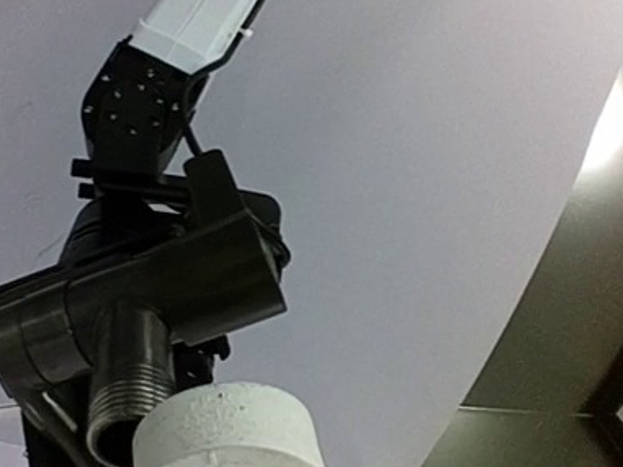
is the camera less than 6 cm away from the threaded spout located at (125, 381)
Format: JSON

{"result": false}

Depth reading at pixel (553, 51) (centimeters)? Format: JSON

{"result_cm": 67.2}

Relative to the camera, is pixel (71, 155) nearer than pixel (206, 23)? Format: JSON

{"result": false}

Where along the depth axis is pixel (574, 87), counting from the camera (centimeters)? Format: JSON

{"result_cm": 70.1}

Please give distance of pixel (71, 155) from the threaded spout located at (125, 381). Report lengths in centimeters. Format: JSON

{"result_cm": 55.8}

Between pixel (254, 355) and pixel (574, 87), how far is it (centimeters)? Format: JSON

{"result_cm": 58.6}

